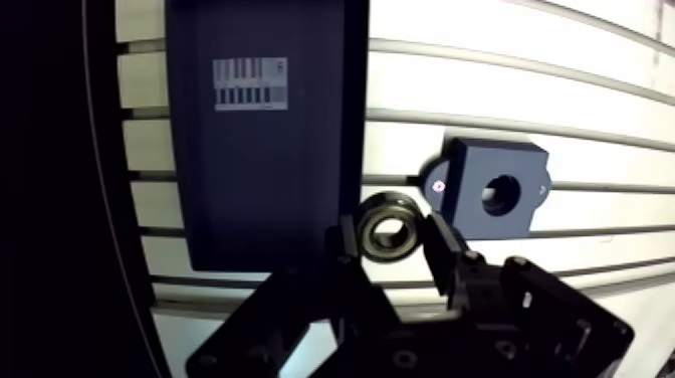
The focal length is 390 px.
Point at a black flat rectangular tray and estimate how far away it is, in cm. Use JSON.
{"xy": [262, 151], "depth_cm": 26.7}
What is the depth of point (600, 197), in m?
0.306
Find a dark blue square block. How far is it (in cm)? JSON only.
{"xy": [468, 196], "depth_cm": 26.9}
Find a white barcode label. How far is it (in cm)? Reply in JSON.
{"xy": [248, 83], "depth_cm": 24.7}
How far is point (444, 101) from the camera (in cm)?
26.4
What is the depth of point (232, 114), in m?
0.255
